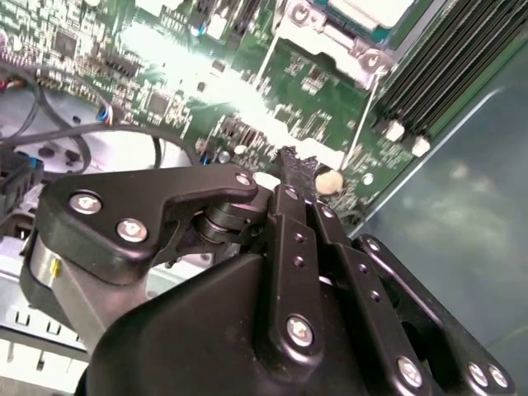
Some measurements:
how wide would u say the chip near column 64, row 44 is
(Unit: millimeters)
12 millimeters
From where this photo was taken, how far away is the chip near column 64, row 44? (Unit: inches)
7.3 inches
